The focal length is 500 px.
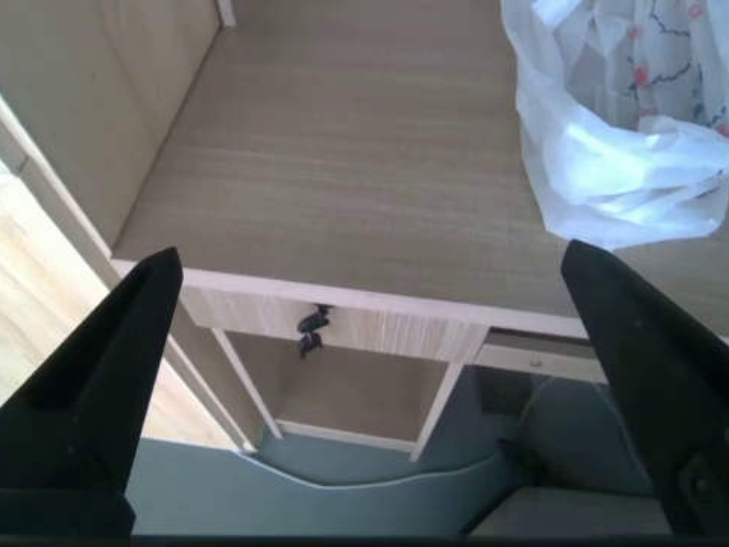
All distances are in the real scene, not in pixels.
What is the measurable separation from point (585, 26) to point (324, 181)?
1.001ft

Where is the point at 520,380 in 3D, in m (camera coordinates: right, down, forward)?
(0.315, 0.219, 1.039)

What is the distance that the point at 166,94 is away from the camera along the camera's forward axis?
0.44 metres

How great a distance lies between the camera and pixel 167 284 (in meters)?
0.12

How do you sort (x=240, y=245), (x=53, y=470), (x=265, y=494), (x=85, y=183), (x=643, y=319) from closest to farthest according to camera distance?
1. (x=53, y=470)
2. (x=643, y=319)
3. (x=85, y=183)
4. (x=240, y=245)
5. (x=265, y=494)

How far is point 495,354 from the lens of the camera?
1.540 feet

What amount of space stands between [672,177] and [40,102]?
40.8 cm

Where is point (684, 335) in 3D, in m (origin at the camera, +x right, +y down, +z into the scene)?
(0.058, 0.011, 0.094)

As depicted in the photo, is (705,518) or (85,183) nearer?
(705,518)

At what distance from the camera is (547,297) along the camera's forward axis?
0.37 metres

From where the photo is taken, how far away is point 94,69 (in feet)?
1.08

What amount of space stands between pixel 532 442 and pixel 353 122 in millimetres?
755

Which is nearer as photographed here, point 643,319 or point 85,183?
point 643,319

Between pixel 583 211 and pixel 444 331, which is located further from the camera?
pixel 444 331

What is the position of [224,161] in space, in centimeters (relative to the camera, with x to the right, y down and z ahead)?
(-12.5, -9.9, 43.3)

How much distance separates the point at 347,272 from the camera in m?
0.38

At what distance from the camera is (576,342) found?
1.471 ft

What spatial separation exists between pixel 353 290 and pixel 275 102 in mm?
221

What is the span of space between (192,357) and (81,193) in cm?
28.4

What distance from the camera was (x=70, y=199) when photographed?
32.1 cm

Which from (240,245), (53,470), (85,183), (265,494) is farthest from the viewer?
(265,494)

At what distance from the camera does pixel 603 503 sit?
912 millimetres

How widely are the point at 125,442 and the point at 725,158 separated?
0.40m
